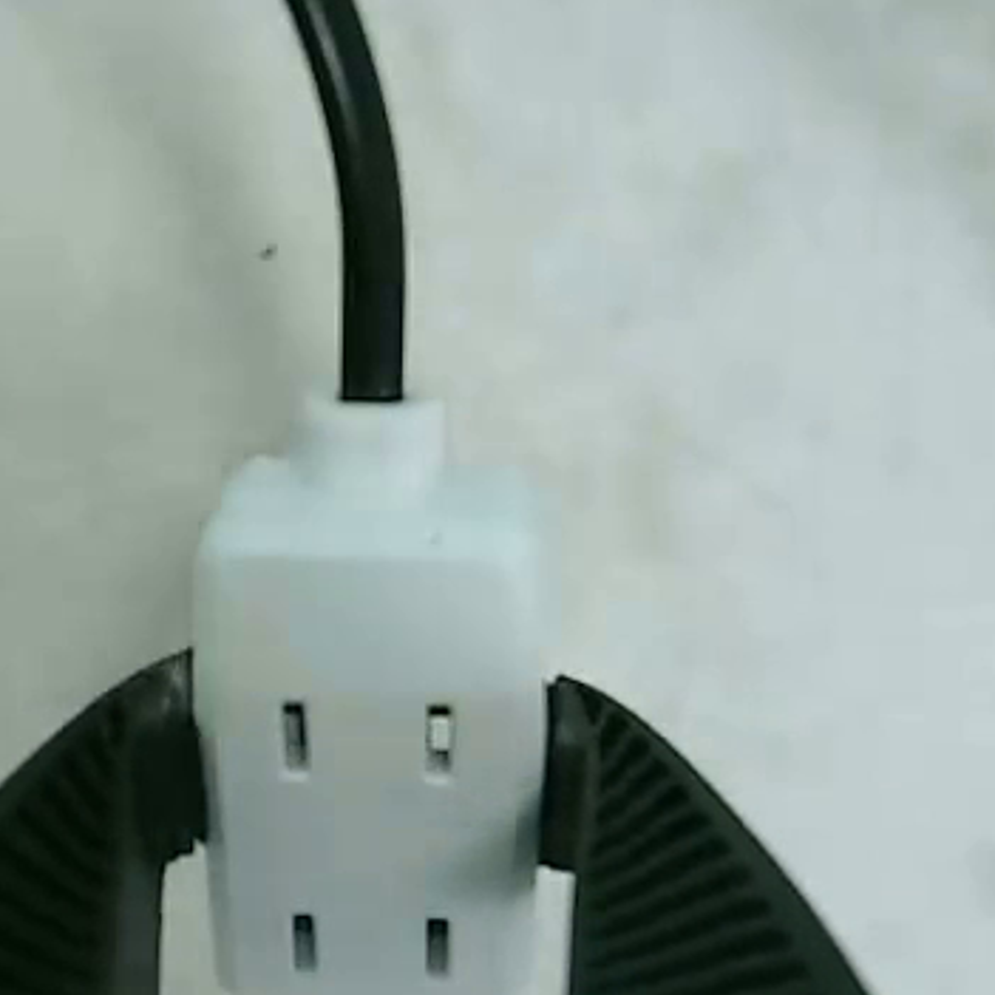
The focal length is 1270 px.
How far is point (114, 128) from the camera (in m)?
0.12
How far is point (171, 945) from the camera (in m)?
0.16
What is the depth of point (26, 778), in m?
0.11
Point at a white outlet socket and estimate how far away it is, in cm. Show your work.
Pixel: (367, 585)
Edges: (194, 704), (542, 704)
Size in pixels = 542 - 194 = 348 px
Physical size ≈ 3.3 cm
Distance from the camera = focal length × physical size / size in pixels = 1270 × 3.3 / 348 = 12.0 cm
